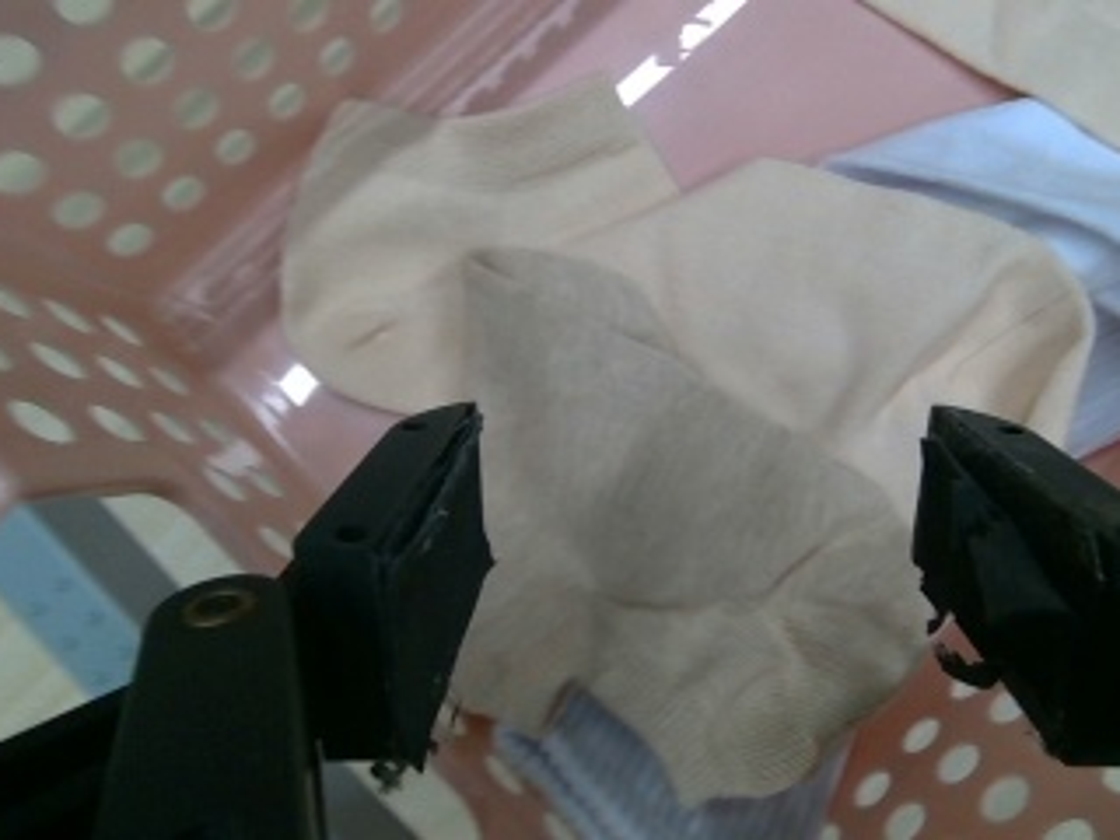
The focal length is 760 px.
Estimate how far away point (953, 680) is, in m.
0.162
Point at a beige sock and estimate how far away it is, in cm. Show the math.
Position in the image: (428, 187)
Endpoints: (297, 353), (571, 88)
Span in pixels = sqrt((571 - 297)^2 + (353 - 88)^2) = 381 px
Actual span ≈ 9.2 cm
Depth = focal length * actual span / span in pixels = 760 * 9.2 / 381 = 18.4 cm
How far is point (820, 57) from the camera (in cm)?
19.5
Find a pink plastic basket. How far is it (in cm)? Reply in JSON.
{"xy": [110, 124], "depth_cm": 13.9}
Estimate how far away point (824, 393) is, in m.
0.165
